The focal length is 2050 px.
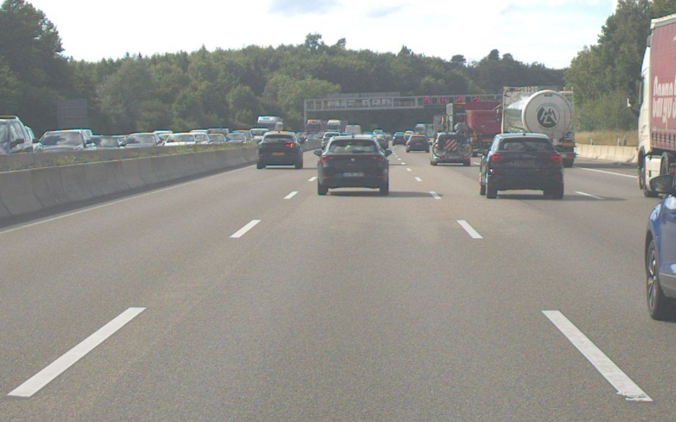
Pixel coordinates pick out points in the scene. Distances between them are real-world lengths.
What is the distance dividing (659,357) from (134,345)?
145 inches

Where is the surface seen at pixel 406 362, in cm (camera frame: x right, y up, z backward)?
(45, -99, -1354)

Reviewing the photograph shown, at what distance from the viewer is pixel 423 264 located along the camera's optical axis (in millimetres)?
23625

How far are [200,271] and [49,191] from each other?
16.8m

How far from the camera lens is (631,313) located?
17153 mm

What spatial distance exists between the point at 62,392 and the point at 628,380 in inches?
135

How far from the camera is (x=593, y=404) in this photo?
1147 cm

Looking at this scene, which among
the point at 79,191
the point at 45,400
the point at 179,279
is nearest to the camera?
the point at 45,400

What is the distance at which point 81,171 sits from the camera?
42.6 m

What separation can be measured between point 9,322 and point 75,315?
2.85ft

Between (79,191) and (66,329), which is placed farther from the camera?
(79,191)

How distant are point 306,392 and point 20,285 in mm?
8803

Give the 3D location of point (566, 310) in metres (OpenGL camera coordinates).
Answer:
(1.94, -0.84, -17.40)

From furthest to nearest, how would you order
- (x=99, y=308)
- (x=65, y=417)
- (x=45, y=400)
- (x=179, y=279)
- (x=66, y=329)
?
(x=179, y=279) → (x=99, y=308) → (x=66, y=329) → (x=45, y=400) → (x=65, y=417)

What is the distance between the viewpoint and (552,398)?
38.7 ft

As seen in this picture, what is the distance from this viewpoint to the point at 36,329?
51.8 ft

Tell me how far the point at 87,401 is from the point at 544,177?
34.5 metres

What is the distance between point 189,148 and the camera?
68.1 metres

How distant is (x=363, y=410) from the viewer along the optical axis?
11168mm

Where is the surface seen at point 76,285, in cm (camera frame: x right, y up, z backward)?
(-255, -72, -2014)

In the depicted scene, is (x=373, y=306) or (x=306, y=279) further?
(x=306, y=279)

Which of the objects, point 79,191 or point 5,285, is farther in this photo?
point 79,191

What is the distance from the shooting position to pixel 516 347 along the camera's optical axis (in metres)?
14.4
